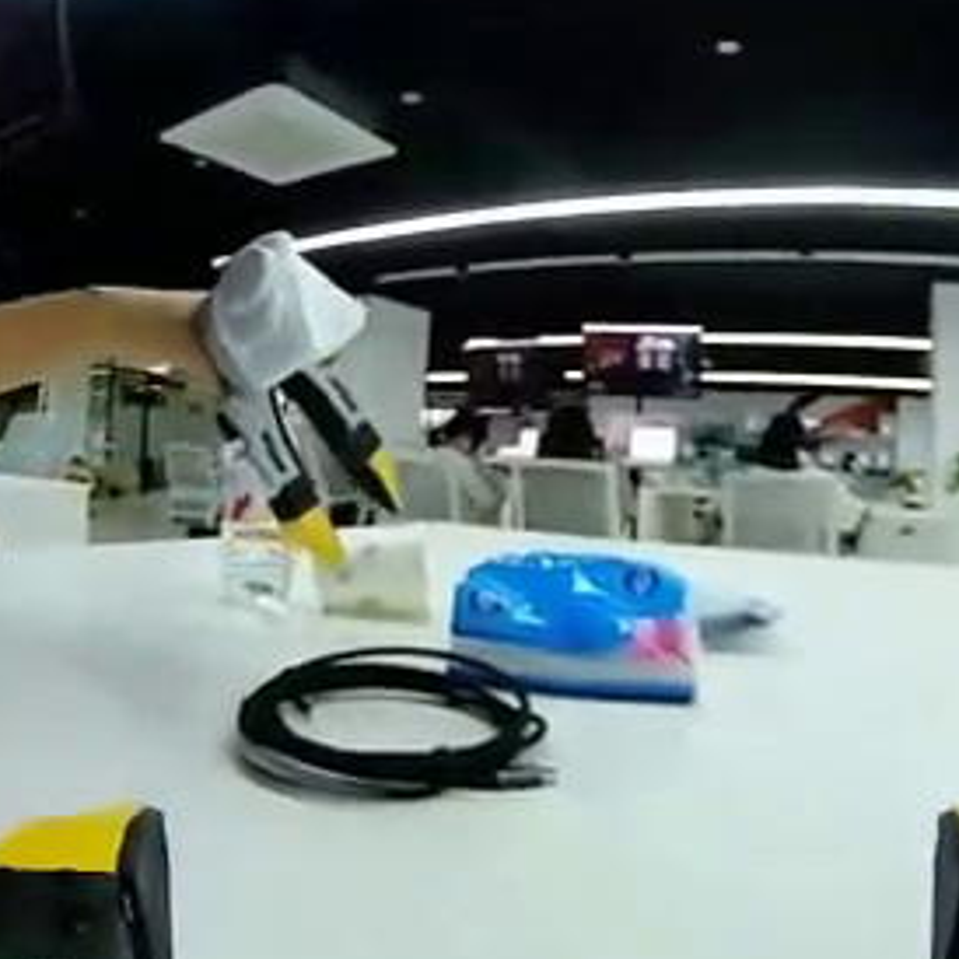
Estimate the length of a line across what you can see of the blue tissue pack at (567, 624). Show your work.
Actual span ≈ 13.3 cm
Edges: (452, 617), (693, 632)
Apparent span = √((693 - 452)² + (632 - 617)²) = 241 px
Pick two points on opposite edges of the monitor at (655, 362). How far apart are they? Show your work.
Actual span ≈ 69.3 cm
Edges: (586, 362), (698, 362)
Apparent span = 698 - 586 = 112 px
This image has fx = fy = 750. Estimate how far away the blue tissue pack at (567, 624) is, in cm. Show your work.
Depth = focal length · actual span / apparent span = 750 · 13.3 / 241 = 41.4 cm
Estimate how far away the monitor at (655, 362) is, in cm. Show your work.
Depth = focal length · actual span / apparent span = 750 · 69.3 / 112 = 464.1 cm
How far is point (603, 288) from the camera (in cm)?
509.3
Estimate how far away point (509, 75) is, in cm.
322.8
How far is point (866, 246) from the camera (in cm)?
456.4
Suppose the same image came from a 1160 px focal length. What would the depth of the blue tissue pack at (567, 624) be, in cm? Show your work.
Depth = focal length · actual span / apparent span = 1160 · 13.3 / 241 = 64.0 cm
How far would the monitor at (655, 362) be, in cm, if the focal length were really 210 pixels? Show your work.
Depth = focal length · actual span / apparent span = 210 · 69.3 / 112 = 129.9 cm
